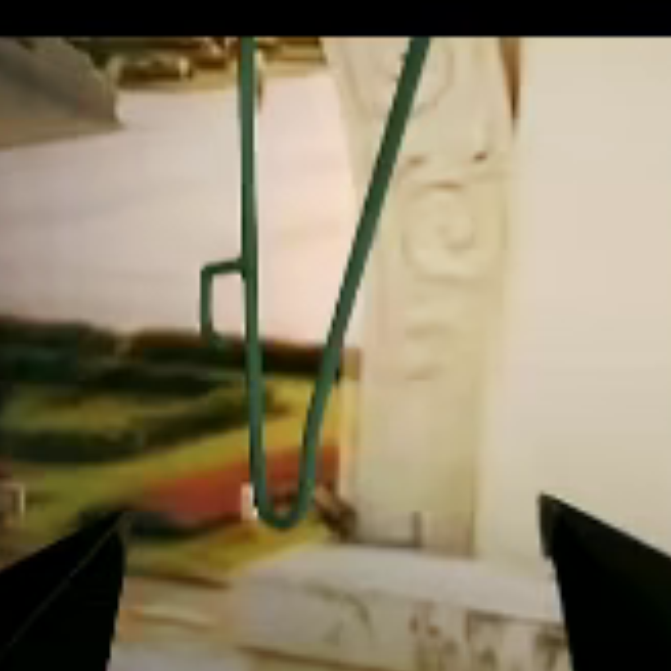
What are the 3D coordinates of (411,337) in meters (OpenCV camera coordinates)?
(0.020, 0.001, 0.266)

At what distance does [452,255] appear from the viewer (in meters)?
0.261

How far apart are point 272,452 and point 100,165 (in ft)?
0.312

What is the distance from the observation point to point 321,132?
0.265 m

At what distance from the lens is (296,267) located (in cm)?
27.1

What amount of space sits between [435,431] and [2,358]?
0.133m

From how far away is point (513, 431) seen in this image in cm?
25.6

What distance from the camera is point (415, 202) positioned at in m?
0.261

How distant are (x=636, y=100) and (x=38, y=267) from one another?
0.171 metres

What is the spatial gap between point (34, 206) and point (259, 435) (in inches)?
3.70

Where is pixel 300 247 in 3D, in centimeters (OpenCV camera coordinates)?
(-1.0, -2.4, 27.0)

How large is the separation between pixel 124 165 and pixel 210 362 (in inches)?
2.38

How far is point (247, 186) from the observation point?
271 mm

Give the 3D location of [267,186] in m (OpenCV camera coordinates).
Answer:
(-0.018, -0.041, 0.270)

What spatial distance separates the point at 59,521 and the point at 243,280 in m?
0.097

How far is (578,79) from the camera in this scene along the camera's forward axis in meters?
0.249

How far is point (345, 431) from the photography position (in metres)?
0.273

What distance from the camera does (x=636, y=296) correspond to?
249mm
